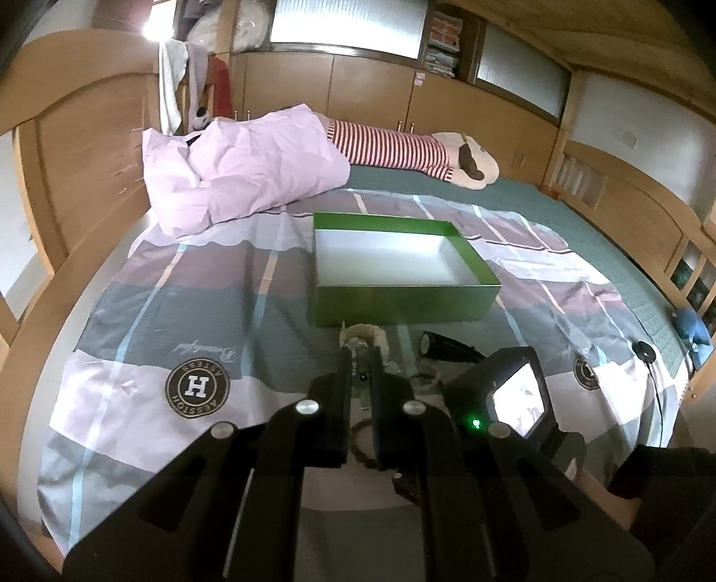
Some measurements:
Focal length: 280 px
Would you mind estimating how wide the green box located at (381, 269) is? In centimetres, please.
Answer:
Just about 28.9 centimetres.
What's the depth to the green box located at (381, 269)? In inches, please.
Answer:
18.9 inches, roughly.
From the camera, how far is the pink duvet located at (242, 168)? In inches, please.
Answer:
Maybe 21.1 inches.
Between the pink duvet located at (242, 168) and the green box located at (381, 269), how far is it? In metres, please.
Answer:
Roughly 0.381 metres.
